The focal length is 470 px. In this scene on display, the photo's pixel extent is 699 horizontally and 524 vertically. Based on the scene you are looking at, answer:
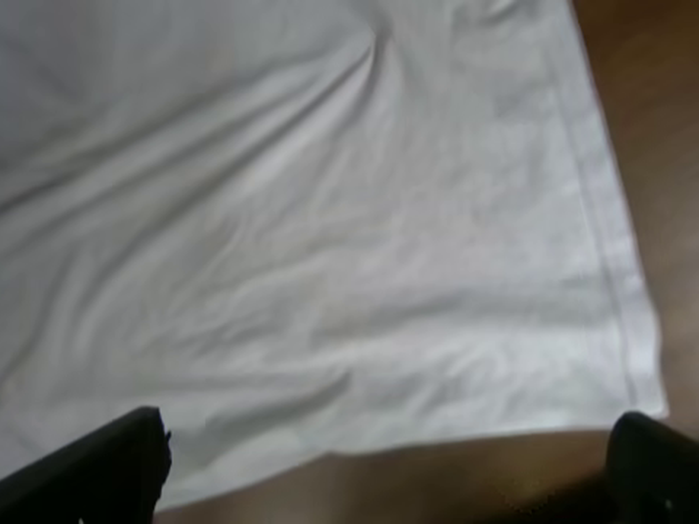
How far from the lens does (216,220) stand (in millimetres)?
336

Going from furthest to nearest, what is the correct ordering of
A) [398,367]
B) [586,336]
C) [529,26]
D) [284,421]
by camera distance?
[284,421] > [398,367] > [586,336] > [529,26]

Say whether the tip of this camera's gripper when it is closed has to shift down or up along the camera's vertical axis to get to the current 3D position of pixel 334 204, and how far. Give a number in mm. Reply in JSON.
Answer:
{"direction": "up", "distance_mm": 72}

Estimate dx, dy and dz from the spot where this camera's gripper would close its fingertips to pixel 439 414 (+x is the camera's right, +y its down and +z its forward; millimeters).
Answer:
(55, 71, 231)

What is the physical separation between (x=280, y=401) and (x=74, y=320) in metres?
0.173

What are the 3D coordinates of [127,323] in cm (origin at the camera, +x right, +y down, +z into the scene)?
(-16.6, 4.7, 37.0)

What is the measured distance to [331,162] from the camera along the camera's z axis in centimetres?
30.9

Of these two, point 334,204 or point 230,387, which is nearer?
point 334,204

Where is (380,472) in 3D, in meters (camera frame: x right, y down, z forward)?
(0.024, 0.155, 0.348)

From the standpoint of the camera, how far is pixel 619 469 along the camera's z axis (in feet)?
0.288

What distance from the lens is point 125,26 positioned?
32.4cm

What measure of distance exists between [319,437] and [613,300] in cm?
22.5

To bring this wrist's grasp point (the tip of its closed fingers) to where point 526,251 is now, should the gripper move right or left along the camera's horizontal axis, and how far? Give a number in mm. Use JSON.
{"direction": "right", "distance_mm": 105}

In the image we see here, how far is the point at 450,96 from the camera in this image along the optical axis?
0.931ft

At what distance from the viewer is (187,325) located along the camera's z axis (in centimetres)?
35.8

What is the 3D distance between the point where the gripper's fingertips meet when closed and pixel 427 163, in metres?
0.226

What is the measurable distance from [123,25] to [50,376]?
0.274 m

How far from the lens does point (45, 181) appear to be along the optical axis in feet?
1.188

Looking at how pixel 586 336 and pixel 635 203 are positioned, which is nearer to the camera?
pixel 635 203

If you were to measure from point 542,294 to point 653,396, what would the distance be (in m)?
0.099

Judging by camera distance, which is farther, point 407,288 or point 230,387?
point 230,387

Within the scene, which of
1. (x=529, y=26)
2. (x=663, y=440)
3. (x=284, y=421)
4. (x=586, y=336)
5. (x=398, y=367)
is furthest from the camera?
(x=284, y=421)

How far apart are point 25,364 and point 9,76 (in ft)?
0.722

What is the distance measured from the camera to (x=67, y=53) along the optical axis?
0.338m

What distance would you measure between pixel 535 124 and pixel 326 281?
0.167 metres

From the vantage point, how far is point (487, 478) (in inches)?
12.98

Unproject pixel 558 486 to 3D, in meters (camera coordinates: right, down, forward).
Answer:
(0.146, 0.158, 0.318)
